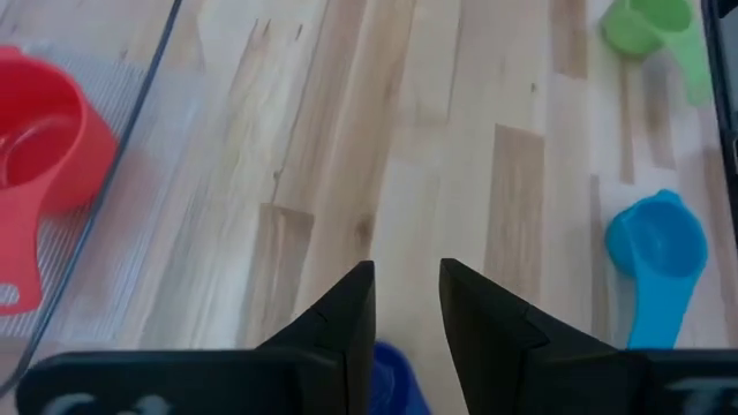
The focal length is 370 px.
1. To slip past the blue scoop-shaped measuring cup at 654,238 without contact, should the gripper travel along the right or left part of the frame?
left
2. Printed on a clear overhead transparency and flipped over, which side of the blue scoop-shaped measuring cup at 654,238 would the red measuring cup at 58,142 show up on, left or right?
right
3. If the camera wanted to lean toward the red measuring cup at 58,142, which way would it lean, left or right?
left
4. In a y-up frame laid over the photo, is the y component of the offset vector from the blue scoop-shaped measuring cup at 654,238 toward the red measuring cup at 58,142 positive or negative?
positive
